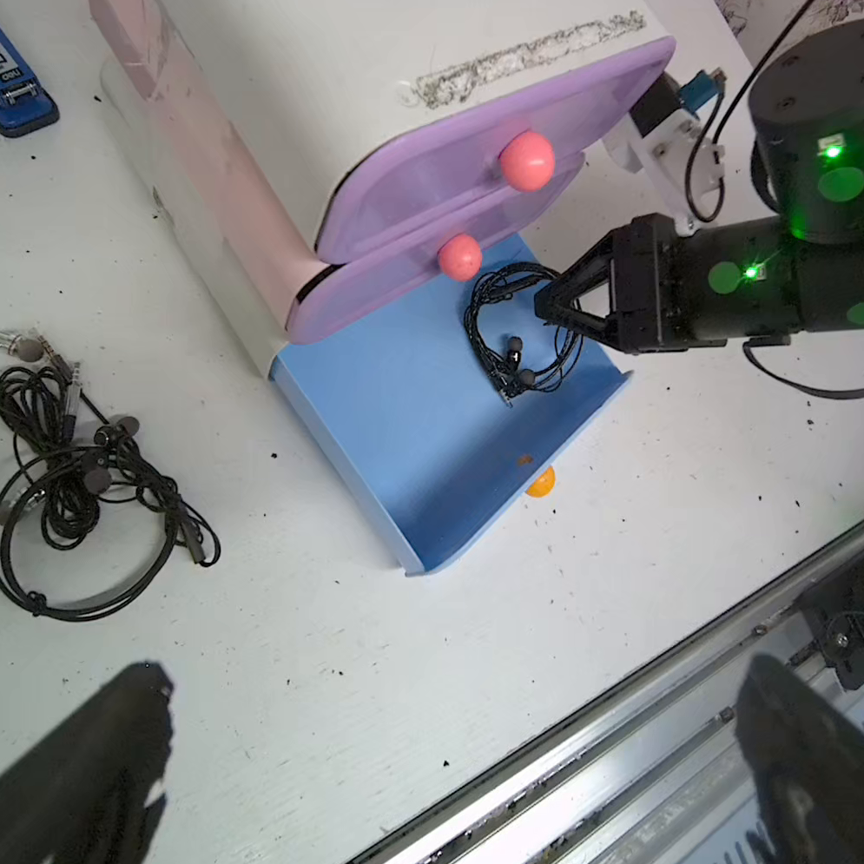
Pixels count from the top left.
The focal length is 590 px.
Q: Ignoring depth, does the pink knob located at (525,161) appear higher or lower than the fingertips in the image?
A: higher
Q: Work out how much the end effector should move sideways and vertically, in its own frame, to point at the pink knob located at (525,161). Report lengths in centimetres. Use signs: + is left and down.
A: -2.9, -4.7
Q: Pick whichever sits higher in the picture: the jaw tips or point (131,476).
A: point (131,476)
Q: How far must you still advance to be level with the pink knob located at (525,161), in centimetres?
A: 18.3
